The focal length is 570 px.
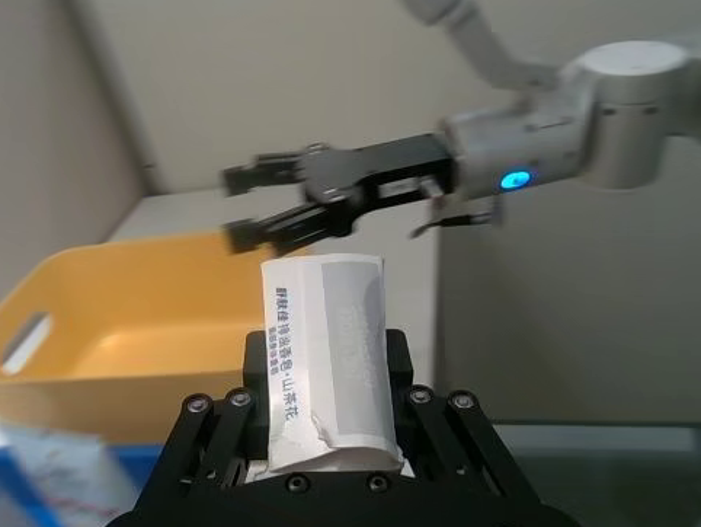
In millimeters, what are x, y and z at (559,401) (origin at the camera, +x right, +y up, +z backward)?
(458, -304, -1284)

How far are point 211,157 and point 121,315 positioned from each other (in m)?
0.41

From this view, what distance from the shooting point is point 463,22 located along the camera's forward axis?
1.074 ft

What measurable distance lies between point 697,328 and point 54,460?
117.4cm

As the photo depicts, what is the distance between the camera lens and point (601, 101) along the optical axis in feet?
1.22

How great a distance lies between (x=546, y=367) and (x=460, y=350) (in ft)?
0.61

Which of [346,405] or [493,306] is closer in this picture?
[346,405]

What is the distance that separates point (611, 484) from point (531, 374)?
332mm

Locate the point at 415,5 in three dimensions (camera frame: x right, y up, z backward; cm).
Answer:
(3.4, 13.7, -31.2)

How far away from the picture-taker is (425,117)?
908mm

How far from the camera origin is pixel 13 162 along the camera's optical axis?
0.71 meters

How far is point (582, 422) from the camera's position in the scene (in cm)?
133.0

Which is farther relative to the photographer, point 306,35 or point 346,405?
point 306,35

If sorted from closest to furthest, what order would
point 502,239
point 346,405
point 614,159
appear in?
1. point 346,405
2. point 614,159
3. point 502,239

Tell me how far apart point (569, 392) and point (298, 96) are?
0.85m

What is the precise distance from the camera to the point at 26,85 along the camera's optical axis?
29.20 inches

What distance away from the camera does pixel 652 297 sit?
1.10 metres

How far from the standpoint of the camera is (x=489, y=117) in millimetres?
378

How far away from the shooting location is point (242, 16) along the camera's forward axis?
83.2 cm

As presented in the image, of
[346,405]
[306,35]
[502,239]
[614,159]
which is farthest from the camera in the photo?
[502,239]

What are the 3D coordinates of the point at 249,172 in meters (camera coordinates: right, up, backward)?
(-0.070, 0.062, -0.391)

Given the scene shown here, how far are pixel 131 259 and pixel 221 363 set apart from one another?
149 mm
